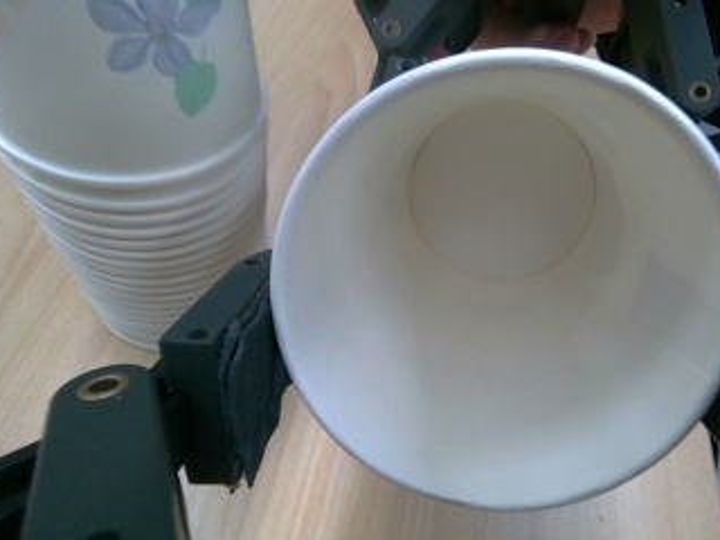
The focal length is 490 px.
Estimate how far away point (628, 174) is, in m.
0.092
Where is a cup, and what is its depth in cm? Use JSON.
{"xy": [514, 277], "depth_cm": 14.3}
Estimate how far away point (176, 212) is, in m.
0.137
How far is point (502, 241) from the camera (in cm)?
13.8
